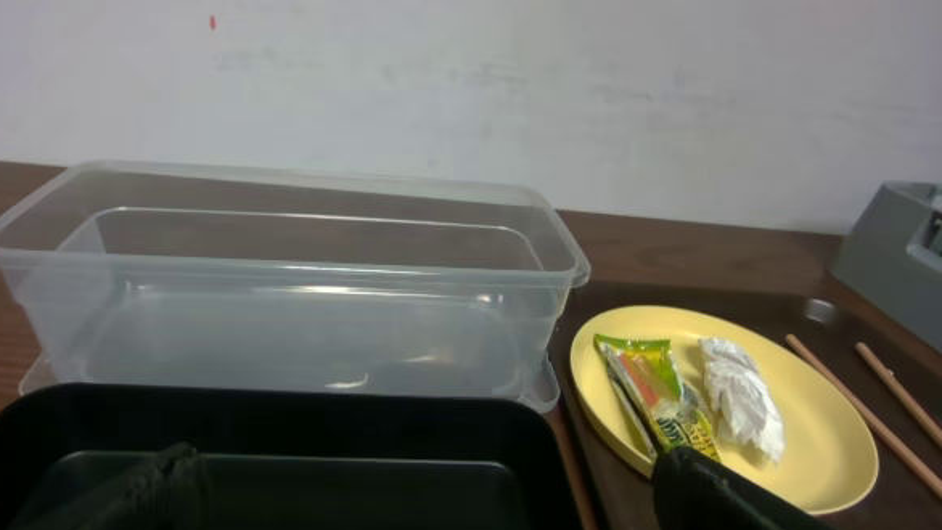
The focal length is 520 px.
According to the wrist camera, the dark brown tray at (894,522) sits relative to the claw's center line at 17.1 centimeters down.
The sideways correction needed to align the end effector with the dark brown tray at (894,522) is 25.8 centimeters right.
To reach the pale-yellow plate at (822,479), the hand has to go right.
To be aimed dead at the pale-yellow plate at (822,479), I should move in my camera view down.
